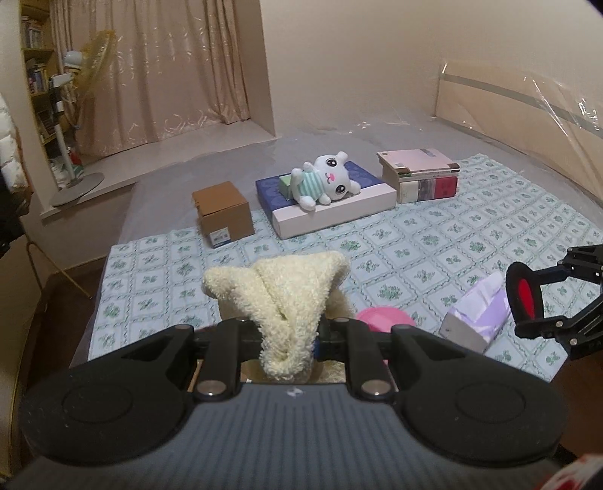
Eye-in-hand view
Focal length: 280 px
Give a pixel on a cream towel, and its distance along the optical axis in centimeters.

x=283, y=298, 11.4 centimeters

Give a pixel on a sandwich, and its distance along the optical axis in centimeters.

I don't see the sandwich anywhere in the frame.

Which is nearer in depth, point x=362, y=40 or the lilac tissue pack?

the lilac tissue pack

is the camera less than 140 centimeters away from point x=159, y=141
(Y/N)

N

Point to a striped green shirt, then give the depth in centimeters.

x=309, y=185, 71.1 centimeters

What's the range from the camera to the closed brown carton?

roughly 69.2 centimeters

